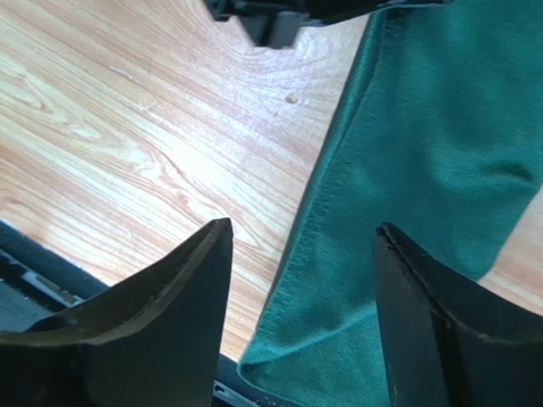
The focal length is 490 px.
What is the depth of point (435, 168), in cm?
19.4
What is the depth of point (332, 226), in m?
0.20
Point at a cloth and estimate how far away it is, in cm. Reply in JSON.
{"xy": [474, 69], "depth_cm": 18.4}
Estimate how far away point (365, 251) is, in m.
0.20
